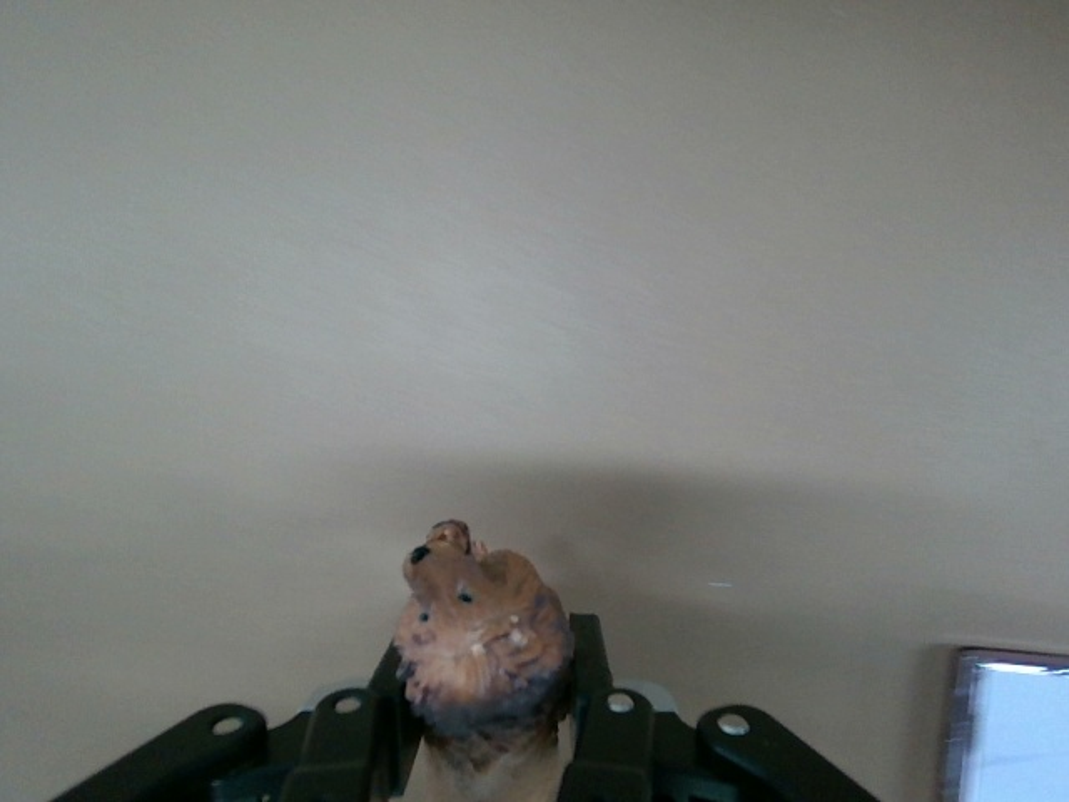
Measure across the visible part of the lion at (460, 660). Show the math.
Physical size ≈ 3.0 cm
Edges: (401, 660), (572, 660)
Size in pixels = 572 - 401 = 171 px
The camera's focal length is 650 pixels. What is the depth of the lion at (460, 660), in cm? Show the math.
Depth = focal length · physical size / size in pixels = 650 · 3.0 / 171 = 11.4 cm
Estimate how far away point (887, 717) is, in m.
0.253
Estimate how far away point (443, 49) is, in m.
0.244
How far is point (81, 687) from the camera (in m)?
0.254
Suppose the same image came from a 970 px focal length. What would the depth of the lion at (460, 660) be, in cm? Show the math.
Depth = focal length · physical size / size in pixels = 970 · 3.0 / 171 = 17.0 cm
